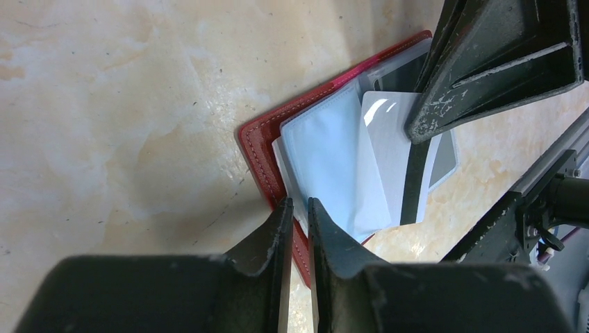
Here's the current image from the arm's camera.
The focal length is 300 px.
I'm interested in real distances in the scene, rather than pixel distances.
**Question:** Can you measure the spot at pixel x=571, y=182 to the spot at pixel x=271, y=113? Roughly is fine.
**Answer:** approximately 0.43 m

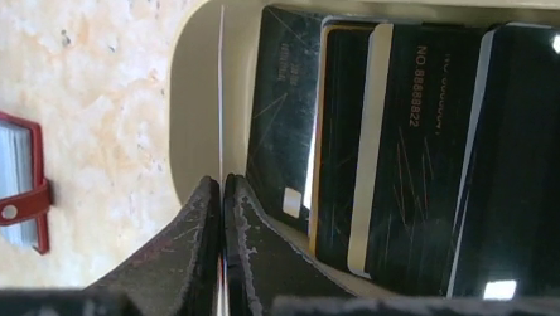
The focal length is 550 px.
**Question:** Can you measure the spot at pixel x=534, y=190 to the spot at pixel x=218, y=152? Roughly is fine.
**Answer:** approximately 0.12 m

